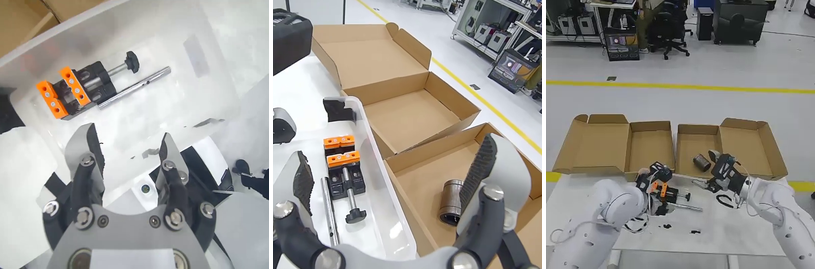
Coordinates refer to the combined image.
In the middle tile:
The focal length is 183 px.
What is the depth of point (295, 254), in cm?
6.4
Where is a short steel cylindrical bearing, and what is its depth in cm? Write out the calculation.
Location: (451, 201)
Endpoints: (447, 224), (455, 179)
Size in the image = √((455 - 447)² + (224 - 179)²) = 46 px
Actual size ≈ 8.4 cm
Depth = focal length × actual size / size in the image = 183 × 8.4 / 46 = 33.4 cm
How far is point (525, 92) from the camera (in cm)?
265.7
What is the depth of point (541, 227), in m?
0.304
